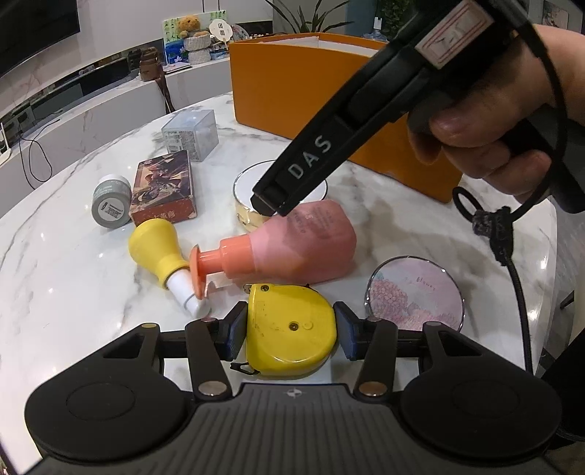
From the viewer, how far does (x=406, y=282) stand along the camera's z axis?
0.548 feet

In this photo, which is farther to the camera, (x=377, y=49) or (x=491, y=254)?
(x=377, y=49)

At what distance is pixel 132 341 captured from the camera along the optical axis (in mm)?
77

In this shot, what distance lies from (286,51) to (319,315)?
25.5cm

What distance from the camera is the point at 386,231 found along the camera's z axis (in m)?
0.214

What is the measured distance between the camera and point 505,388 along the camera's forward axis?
4.7cm

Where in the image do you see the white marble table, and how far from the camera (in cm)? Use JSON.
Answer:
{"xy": [66, 285], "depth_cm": 17.2}

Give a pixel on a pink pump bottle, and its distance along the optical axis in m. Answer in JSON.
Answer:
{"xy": [300, 245], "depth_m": 0.155}

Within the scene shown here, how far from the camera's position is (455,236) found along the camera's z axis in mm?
212

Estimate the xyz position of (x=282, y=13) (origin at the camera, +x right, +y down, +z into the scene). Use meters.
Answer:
(-0.069, -1.444, 1.258)

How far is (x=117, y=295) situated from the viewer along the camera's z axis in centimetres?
17.0

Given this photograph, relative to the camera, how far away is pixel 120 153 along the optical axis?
310 millimetres

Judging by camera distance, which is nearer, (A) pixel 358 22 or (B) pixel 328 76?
(B) pixel 328 76

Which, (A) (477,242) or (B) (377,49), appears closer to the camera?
(A) (477,242)

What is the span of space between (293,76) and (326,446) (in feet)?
0.977

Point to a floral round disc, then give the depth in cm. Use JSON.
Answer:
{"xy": [415, 296], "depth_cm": 16.0}

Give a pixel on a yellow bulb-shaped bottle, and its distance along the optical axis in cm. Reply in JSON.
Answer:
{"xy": [154, 245], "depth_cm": 16.3}

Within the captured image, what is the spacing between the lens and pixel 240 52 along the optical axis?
0.261 m

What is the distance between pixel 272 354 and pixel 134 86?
4.435 feet

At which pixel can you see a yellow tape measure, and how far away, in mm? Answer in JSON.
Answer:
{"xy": [293, 340], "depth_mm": 123}

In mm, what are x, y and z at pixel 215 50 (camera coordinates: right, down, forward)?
(-416, -1044, 1158)

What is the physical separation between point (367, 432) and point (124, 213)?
0.243 meters
